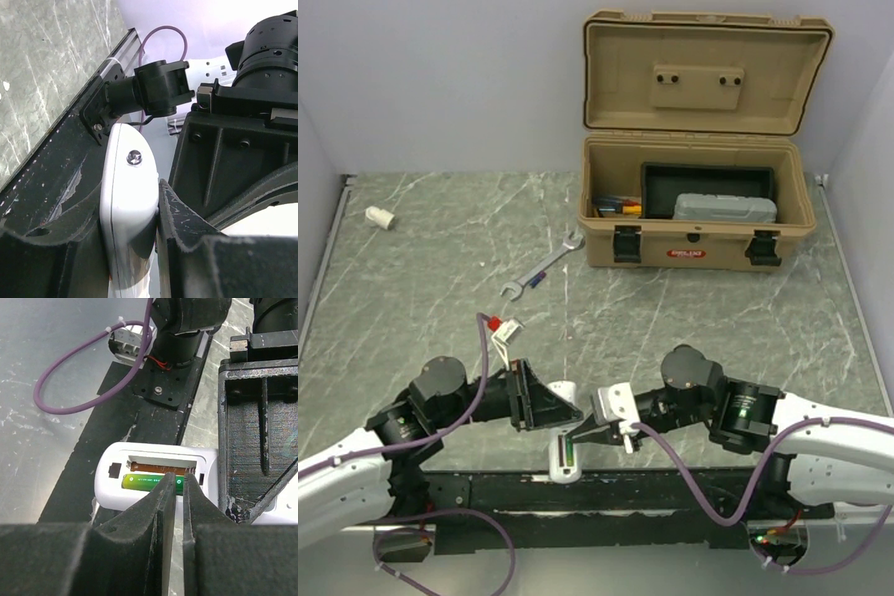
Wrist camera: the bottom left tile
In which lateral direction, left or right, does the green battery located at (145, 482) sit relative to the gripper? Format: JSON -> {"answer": "left"}
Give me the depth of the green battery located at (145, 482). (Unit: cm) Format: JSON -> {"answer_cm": 16.1}
